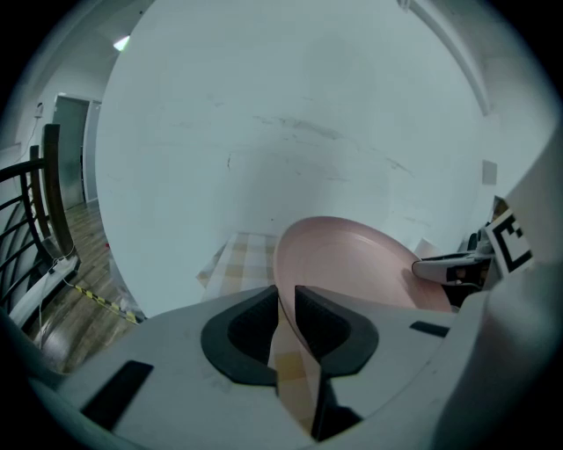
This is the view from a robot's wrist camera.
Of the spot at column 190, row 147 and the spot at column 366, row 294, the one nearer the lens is the spot at column 366, row 294.
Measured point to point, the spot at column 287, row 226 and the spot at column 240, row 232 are 123 millimeters apart.
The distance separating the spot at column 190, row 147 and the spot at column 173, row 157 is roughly 52 millimeters.
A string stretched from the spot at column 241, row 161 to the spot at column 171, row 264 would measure 395 millimeters.
